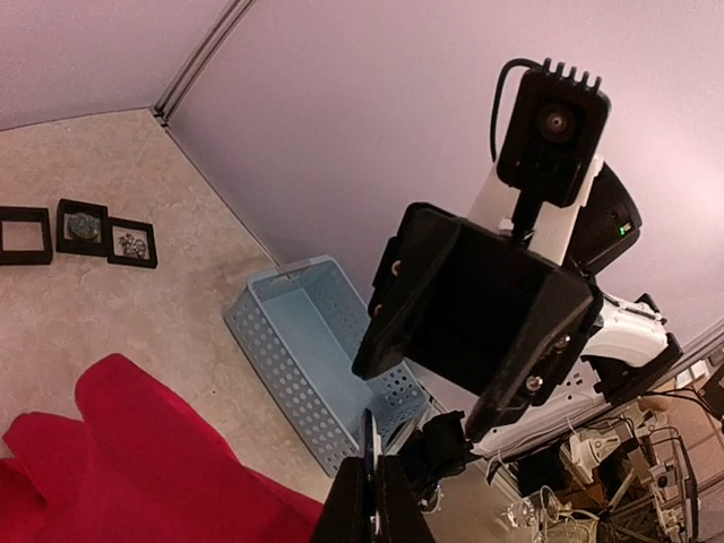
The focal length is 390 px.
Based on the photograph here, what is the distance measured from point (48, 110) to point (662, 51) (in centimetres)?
94.4

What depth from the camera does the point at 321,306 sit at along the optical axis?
670 mm

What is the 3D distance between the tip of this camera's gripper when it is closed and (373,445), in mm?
8

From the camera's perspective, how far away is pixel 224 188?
73.0 cm

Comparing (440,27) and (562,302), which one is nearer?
(562,302)

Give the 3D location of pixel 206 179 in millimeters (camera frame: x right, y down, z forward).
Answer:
(-281, -162, 673)

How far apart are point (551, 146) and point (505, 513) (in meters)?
0.846

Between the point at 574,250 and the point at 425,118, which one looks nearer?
the point at 574,250

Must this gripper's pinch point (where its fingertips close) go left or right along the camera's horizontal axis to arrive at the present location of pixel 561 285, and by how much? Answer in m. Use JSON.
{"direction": "right", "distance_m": 0.075}

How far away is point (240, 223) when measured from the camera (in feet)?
2.201

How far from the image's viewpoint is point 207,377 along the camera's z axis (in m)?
0.448

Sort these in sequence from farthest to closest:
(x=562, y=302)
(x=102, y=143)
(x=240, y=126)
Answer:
(x=240, y=126) → (x=102, y=143) → (x=562, y=302)

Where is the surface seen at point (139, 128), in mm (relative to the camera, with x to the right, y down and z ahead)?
(-391, -248, 597)

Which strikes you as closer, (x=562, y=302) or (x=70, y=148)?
(x=562, y=302)

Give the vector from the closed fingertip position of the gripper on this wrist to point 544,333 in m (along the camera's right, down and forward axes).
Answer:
(0.060, -0.031, 0.027)

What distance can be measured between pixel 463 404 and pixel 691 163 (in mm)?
608

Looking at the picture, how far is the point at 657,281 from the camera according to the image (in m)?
0.539

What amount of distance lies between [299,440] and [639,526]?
3.463 meters

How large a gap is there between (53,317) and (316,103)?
1.658ft

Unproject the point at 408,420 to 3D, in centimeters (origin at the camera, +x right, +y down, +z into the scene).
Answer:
(7.4, 23.2, 57.2)

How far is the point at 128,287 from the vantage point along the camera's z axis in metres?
0.429

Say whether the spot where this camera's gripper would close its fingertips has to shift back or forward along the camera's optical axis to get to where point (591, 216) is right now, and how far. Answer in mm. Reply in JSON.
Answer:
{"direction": "forward", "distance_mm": 111}

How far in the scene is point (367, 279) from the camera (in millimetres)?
700

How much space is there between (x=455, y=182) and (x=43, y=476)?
63.7 cm

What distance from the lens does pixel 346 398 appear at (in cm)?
60.0

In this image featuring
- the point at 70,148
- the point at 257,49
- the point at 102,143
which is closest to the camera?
the point at 70,148

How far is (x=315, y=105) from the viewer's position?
623 millimetres
